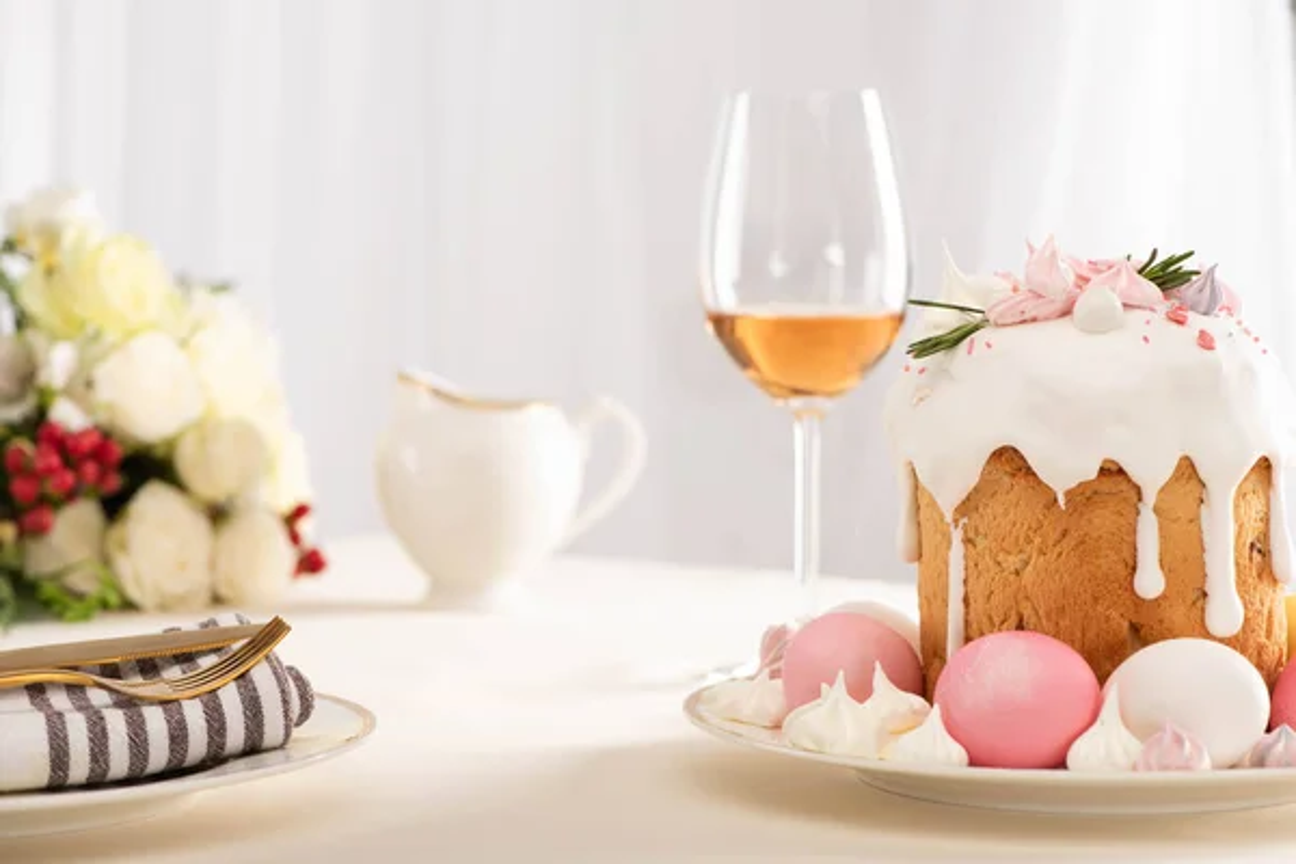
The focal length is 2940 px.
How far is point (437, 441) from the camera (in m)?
1.35
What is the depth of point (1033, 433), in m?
0.95
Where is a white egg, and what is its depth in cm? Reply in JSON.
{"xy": [1195, 696], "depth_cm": 89.6}
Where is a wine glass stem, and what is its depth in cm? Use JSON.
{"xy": [806, 502], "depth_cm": 118.2}
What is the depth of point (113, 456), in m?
1.35
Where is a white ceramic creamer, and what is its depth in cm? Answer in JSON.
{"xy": [491, 482], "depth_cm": 135.1}
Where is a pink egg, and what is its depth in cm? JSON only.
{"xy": [1018, 700], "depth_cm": 89.6}
